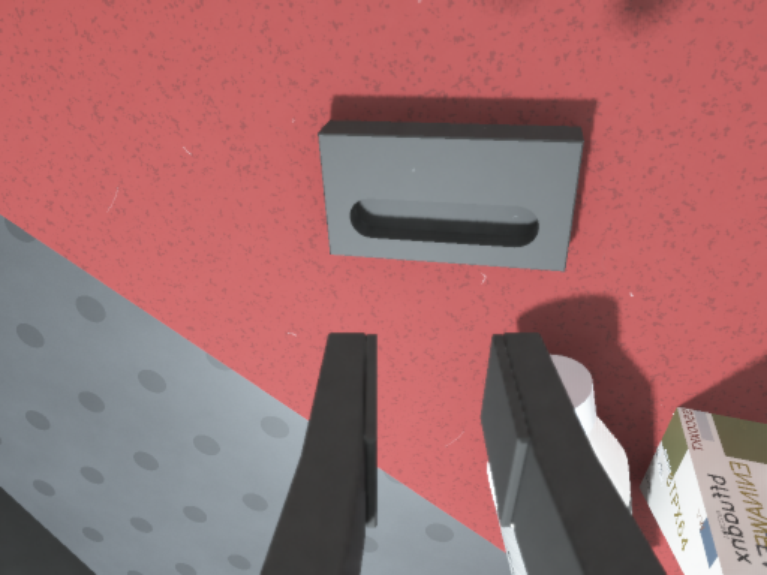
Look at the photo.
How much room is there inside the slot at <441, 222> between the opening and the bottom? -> around 0.008 m
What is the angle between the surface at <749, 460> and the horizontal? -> around 90 deg
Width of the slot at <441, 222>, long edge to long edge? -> around 0.013 m
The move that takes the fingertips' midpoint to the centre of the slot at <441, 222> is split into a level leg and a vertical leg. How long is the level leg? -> around 0.011 m
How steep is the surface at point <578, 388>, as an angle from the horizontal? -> around 90 deg
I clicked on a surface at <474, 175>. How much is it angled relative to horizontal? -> around 0 deg
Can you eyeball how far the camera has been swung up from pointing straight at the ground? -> around 35 deg
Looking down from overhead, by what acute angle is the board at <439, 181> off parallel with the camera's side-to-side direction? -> around 2 deg
